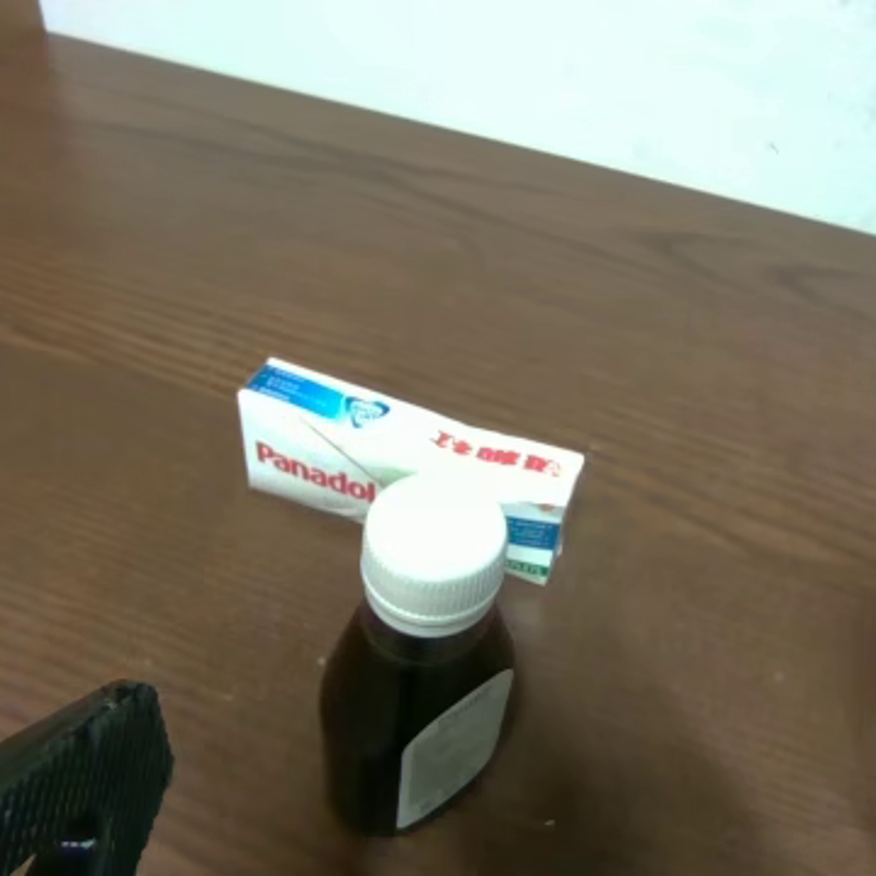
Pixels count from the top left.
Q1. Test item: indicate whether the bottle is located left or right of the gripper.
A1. left

